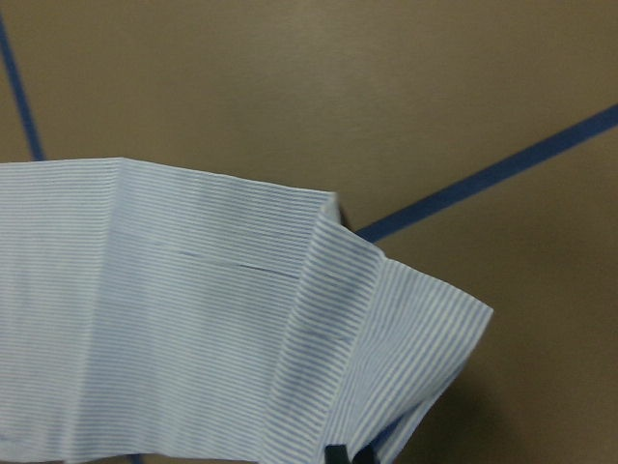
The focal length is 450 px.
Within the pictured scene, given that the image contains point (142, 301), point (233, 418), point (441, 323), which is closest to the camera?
point (441, 323)

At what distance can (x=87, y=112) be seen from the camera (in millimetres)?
301

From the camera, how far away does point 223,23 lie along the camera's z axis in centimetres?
28.3

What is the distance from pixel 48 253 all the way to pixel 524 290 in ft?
0.932

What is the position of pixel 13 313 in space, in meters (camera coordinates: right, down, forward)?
(-0.191, 0.053, 0.287)

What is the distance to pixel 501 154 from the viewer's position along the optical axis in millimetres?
232

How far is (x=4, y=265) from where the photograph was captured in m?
0.295

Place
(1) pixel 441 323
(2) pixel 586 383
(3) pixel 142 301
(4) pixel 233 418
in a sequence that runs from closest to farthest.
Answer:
(1) pixel 441 323, (2) pixel 586 383, (4) pixel 233 418, (3) pixel 142 301

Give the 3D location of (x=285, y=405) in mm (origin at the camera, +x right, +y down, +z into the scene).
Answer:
(-13, 88, 224)

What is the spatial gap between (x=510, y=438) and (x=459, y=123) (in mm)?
160

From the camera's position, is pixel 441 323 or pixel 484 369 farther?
pixel 484 369

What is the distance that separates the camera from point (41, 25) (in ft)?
1.054

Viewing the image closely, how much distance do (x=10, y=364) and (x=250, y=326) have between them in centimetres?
16.3

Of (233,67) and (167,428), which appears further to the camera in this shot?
(233,67)

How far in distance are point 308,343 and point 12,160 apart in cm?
24.9

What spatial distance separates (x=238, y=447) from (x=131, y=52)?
256mm

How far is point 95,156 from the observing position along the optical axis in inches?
11.59

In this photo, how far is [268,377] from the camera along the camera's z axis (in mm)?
242

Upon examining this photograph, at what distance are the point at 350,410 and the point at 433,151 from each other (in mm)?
139

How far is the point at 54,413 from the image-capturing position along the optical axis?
0.268 metres

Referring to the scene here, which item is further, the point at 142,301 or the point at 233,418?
the point at 142,301

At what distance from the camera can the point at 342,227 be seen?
0.223 m

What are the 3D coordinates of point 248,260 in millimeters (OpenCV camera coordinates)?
(-35, 17, 255)
